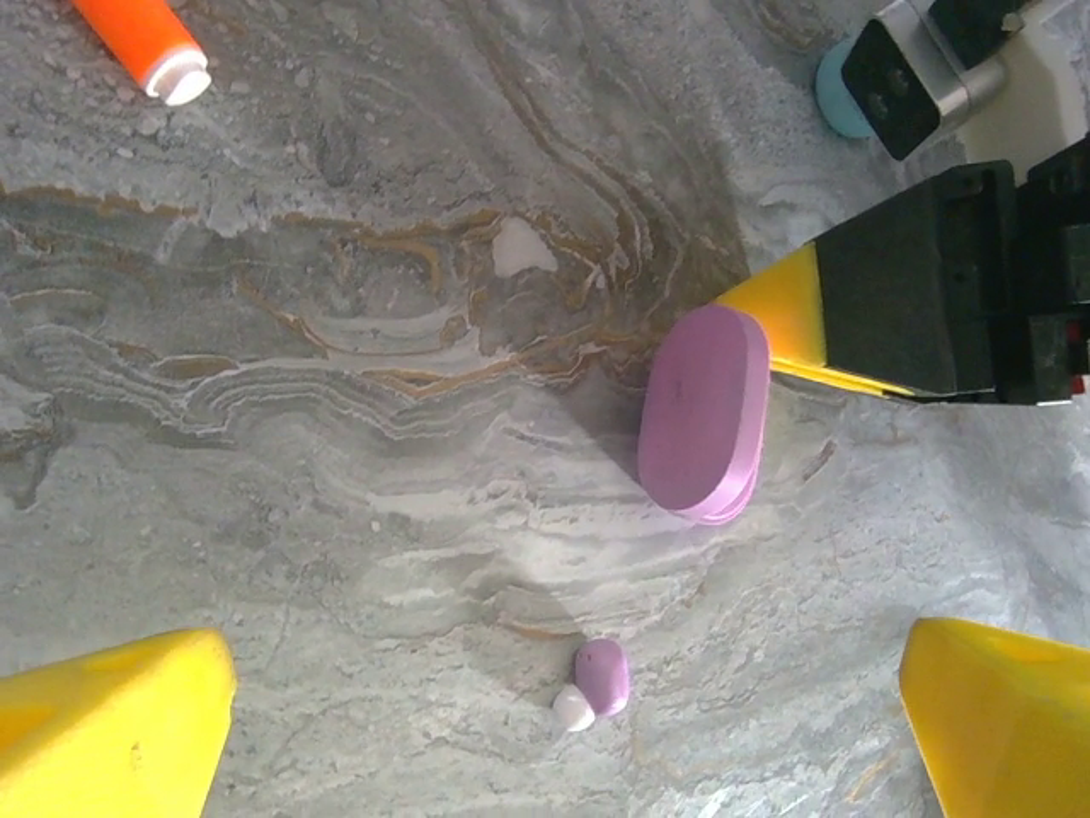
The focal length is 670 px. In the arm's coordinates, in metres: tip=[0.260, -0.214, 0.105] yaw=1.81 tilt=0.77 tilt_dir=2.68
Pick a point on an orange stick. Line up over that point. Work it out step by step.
Orange stick: at (145, 38)
Spot straight below the gripper: (373, 581)
Offset right in the image ≈ -0.058 m
Offset up in the image ≈ 0.118 m
Image right, in the arm's axes = (cos(yaw), sin(yaw)) = (cos(1.81), sin(1.81)) = (-0.237, 0.972)
Image up, in the arm's axes = (-sin(yaw), cos(yaw)) = (-0.972, -0.237)
Move = offset right × image right + offset up × image up = -0.058 × (-0.237, 0.972) + 0.118 × (-0.972, -0.237) = (-0.101, -0.084) m
Goal = tip + move = (0.260, -0.214) + (-0.101, -0.084) = (0.159, -0.298) m
Distance to move = √((-0.101)² + (-0.084)²) = 0.131 m
Lined up to begin with (within 0.02 m)? 0.131 ≥ 0.02, so no
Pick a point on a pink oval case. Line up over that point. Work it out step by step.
Pink oval case: at (702, 414)
Spot straight below the gripper: (373, 581)
Offset right in the image ≈ 0.076 m
Offset up in the image ≈ 0.043 m
Image right, in the arm's axes = (cos(yaw), sin(yaw)) = (cos(1.81), sin(1.81)) = (-0.237, 0.972)
Image up, in the arm's axes = (-sin(yaw), cos(yaw)) = (-0.972, -0.237)
Move = offset right × image right + offset up × image up = 0.076 × (-0.237, 0.972) + 0.043 × (-0.972, -0.237) = (-0.060, 0.064) m
Goal = tip + move = (0.260, -0.214) + (-0.060, 0.064) = (0.200, -0.150) m
Distance to move = √((-0.060)² + 0.064²) = 0.088 m
Lined up to begin with (within 0.02 m)? 0.088 ≥ 0.02, so no
